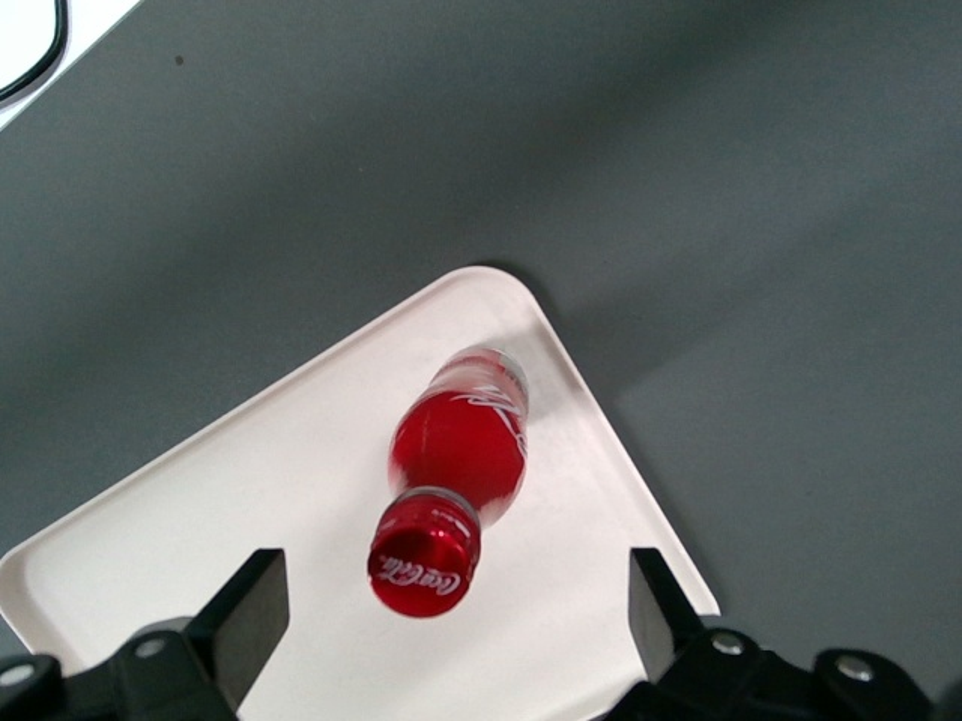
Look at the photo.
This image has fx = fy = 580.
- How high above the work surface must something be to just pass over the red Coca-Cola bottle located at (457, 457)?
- It reaches 176 millimetres.
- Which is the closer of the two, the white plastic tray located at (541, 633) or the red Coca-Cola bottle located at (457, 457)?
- the red Coca-Cola bottle
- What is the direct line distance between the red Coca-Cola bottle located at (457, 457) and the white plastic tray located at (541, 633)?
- That's roughly 204 millimetres.
